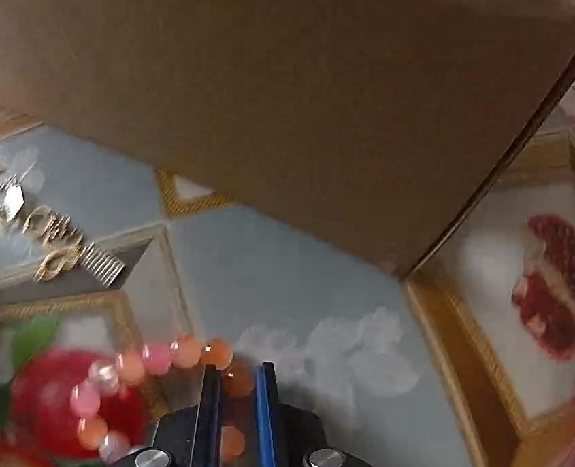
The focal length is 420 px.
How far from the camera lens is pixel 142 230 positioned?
0.15m

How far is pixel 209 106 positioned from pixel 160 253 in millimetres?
62

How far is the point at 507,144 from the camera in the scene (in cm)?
7.2

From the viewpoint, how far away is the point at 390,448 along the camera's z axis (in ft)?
0.38

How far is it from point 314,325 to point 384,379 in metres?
0.03

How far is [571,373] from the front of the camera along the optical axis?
12.5 centimetres

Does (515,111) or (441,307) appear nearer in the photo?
(515,111)

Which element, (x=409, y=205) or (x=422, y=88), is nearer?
(x=422, y=88)

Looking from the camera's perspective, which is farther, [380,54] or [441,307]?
[441,307]

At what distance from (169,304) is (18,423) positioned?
0.235 feet

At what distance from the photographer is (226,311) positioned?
0.446 feet

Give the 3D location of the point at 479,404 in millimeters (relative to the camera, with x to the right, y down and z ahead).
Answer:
(67, 55, 121)

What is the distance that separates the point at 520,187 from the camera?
0.17 meters

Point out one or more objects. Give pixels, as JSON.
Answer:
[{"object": "bead bracelet", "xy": [159, 362]}]

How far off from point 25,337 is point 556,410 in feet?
0.65

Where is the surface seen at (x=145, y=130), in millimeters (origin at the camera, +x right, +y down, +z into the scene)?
(-48, -36, 135)

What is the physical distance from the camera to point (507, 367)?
0.418 ft

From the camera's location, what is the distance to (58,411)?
11.5cm
